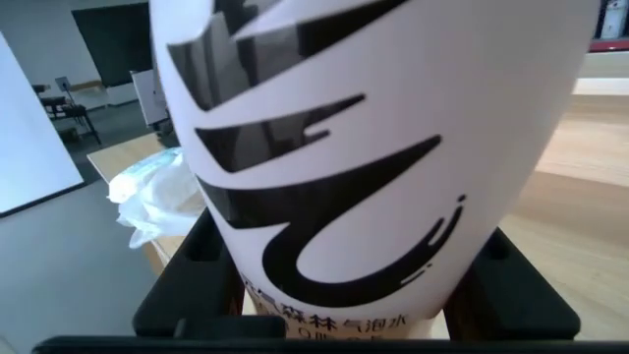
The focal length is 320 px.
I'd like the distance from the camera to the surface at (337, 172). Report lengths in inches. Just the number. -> 2.0
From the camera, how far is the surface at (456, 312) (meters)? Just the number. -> 0.085
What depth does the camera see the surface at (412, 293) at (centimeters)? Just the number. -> 6.9
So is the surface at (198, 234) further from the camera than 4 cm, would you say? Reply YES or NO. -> YES.
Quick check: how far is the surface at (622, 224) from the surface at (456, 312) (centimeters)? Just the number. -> 47.5
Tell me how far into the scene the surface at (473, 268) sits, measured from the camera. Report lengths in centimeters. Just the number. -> 7.9
